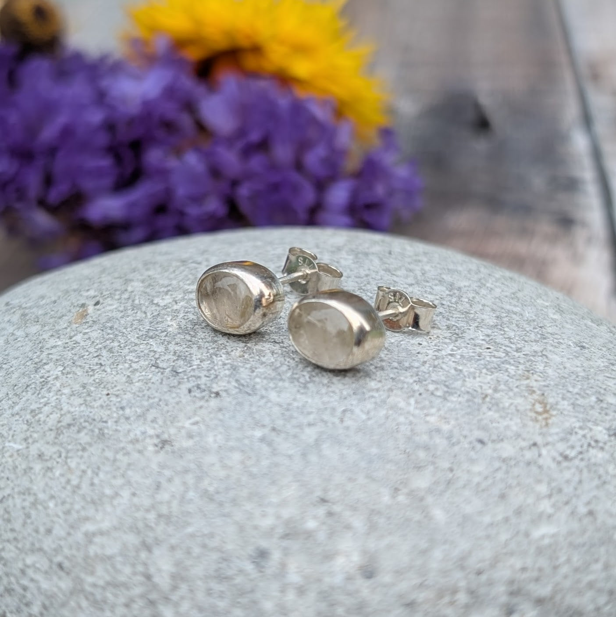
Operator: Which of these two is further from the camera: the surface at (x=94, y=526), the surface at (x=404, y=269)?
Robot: The surface at (x=404, y=269)
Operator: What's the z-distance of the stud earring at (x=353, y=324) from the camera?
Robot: 9 cm
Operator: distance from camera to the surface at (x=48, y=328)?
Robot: 10 cm
